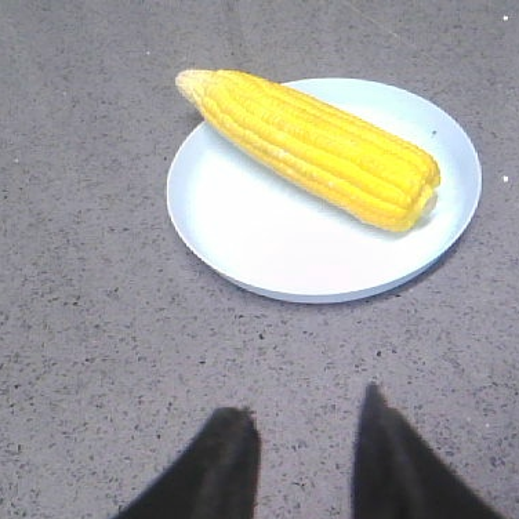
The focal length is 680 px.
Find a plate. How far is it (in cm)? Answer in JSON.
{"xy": [268, 235], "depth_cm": 39.3}
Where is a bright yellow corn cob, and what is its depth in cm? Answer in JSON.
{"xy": [331, 152], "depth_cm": 37.4}
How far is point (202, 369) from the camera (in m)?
0.345
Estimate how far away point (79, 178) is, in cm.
44.2
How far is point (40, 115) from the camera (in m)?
0.487
